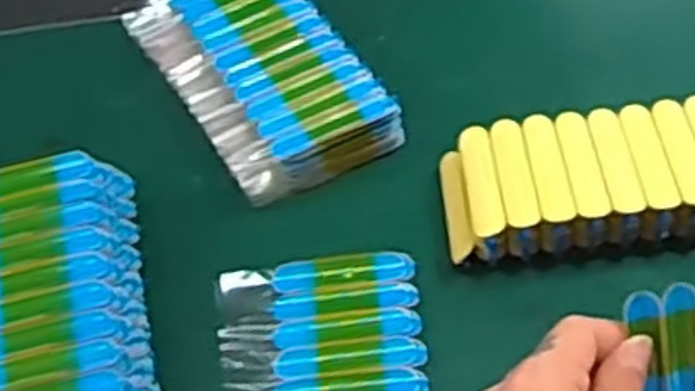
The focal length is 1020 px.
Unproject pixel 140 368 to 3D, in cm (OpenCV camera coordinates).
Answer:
(-8.8, 7.4, 44.0)

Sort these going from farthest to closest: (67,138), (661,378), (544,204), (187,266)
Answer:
(67,138)
(187,266)
(544,204)
(661,378)

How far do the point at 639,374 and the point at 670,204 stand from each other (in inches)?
3.65

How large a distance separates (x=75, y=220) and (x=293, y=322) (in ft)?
0.358

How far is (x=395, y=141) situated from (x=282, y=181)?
6.1 centimetres

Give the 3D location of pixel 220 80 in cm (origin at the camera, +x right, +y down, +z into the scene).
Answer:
(-6.7, -6.1, 55.3)

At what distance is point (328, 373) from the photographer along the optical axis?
17.58 inches

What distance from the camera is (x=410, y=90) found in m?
0.550

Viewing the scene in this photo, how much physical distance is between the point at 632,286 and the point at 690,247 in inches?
1.39

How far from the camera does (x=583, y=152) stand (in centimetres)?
46.9

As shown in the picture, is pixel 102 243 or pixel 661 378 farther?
pixel 102 243

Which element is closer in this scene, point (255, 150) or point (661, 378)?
point (661, 378)

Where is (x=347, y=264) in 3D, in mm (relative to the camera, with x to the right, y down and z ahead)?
(0, 33, 486)

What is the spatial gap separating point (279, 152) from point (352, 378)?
125mm

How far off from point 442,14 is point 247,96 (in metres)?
0.134

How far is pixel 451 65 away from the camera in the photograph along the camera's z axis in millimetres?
559

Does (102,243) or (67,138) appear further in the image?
(67,138)

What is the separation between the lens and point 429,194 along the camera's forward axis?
0.508 metres

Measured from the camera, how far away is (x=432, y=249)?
48.9 centimetres

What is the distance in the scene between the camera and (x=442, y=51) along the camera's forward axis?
0.569 meters

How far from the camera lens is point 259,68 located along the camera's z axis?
547mm

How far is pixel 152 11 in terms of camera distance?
0.600 metres

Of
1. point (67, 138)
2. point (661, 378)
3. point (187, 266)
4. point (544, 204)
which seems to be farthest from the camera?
point (67, 138)
